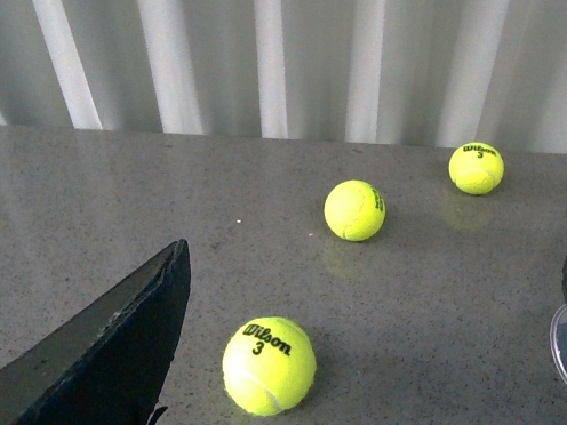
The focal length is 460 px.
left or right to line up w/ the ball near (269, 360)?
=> Left.
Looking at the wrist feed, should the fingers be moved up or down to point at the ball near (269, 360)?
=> Down.
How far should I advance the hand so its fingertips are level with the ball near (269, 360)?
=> 12.7 cm.
